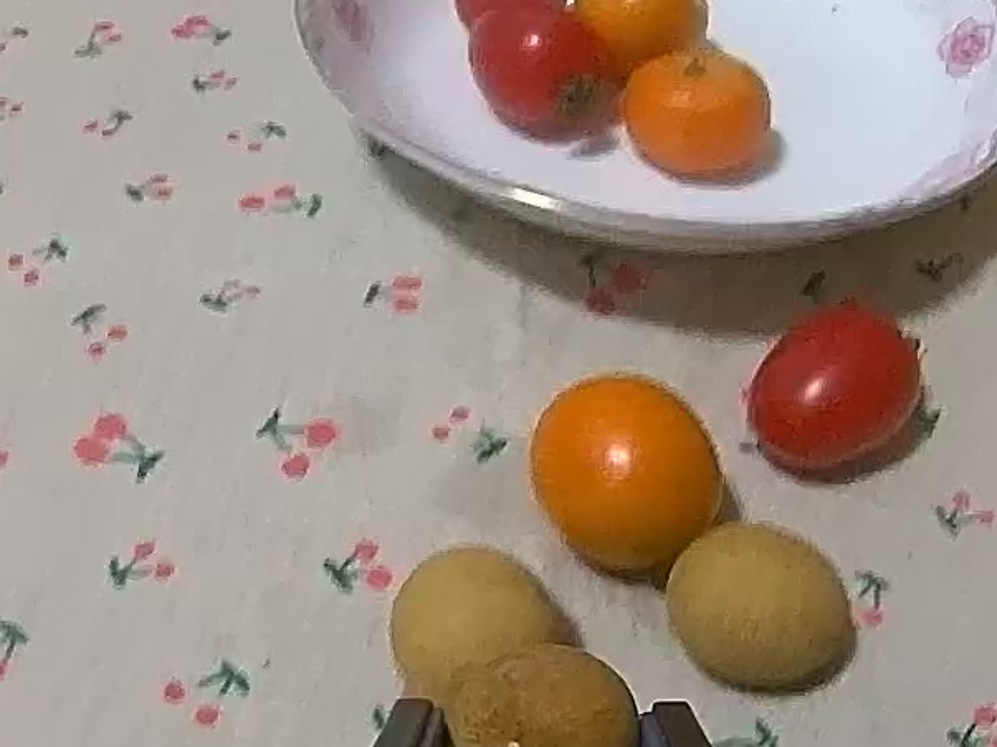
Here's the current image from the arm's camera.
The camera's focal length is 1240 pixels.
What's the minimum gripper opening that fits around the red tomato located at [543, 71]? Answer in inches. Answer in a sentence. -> I'd put it at 1.2 inches.
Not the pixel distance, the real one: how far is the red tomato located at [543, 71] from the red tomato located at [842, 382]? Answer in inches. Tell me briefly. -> ~4.2 inches
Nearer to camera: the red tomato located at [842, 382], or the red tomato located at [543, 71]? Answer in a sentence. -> I'd say the red tomato located at [842, 382].
